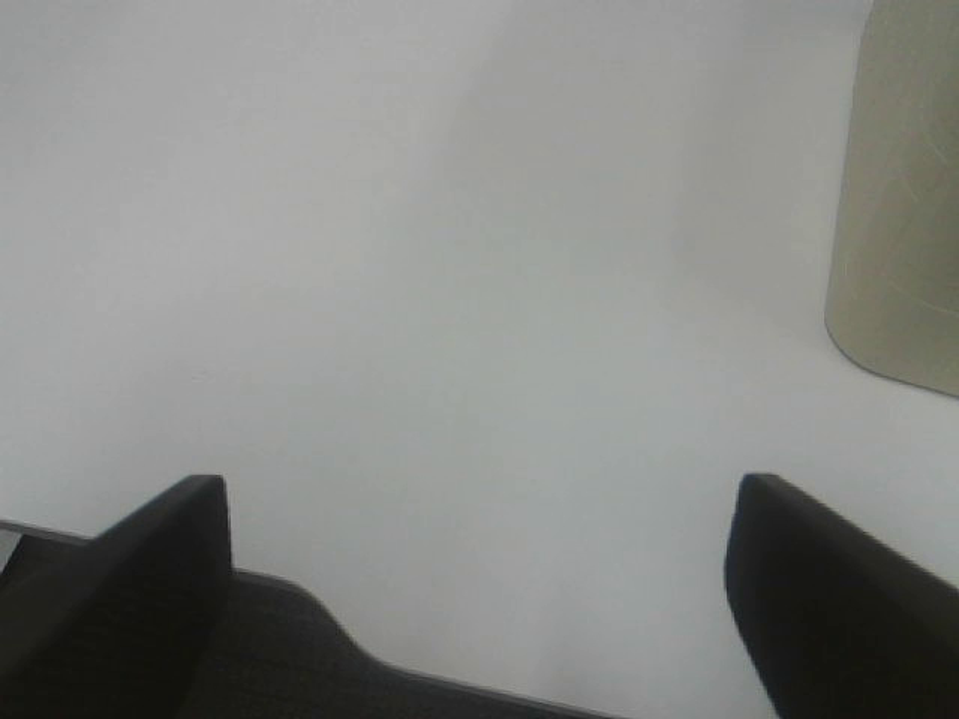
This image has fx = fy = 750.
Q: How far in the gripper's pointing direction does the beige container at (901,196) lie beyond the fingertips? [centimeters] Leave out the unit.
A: 22.7
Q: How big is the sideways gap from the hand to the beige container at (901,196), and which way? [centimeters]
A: right by 19.0
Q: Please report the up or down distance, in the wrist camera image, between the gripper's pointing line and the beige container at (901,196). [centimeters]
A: up by 1.0
